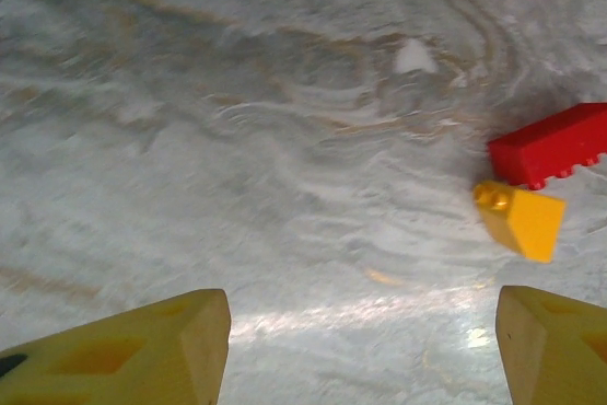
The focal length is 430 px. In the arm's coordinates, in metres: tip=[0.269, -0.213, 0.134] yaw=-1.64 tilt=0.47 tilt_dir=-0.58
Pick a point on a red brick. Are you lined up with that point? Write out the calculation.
Red brick: at (560, 142)
Spot straight below the gripper: (302, 213)
Error right in the image ≈ 0.118 m
Error up in the image ≈ 0.033 m
Image right, in the arm's axes = (cos(yaw), sin(yaw)) = (cos(-1.64), sin(-1.64)) = (-0.069, -0.998)
Image up, in the arm's axes = (-sin(yaw), cos(yaw)) = (0.998, -0.069)
Move = error right × image right + error up × image up = 0.118 × (-0.069, -0.998) + 0.033 × (0.998, -0.069) = (0.025, -0.120) m
New position = tip + move = (0.269, -0.213) + (0.025, -0.120) = (0.294, -0.333) m
Length of the move = √(0.025² + (-0.120)²) = 0.123 m
Lined up (within 0.02 m)? 0.123 ≥ 0.02, so no
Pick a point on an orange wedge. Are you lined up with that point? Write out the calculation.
Orange wedge: at (523, 220)
Spot straight below the gripper: (302, 213)
Error right in the image ≈ 0.099 m
Error up in the image ≈ -0.003 m
Image right, in the arm's axes = (cos(yaw), sin(yaw)) = (cos(-1.64), sin(-1.64)) = (-0.069, -0.998)
Image up, in the arm's axes = (-sin(yaw), cos(yaw)) = (0.998, -0.069)
Move = error right × image right + error up × image up = 0.099 × (-0.069, -0.998) + (-0.003) × (0.998, -0.069) = (-0.010, -0.099) m
New position = tip + move = (0.269, -0.213) + (-0.010, -0.099) = (0.259, -0.312) m
Length of the move = √((-0.010)² + (-0.099)²) = 0.100 m
Lined up (within 0.02 m)? 0.100 ≥ 0.02, so no
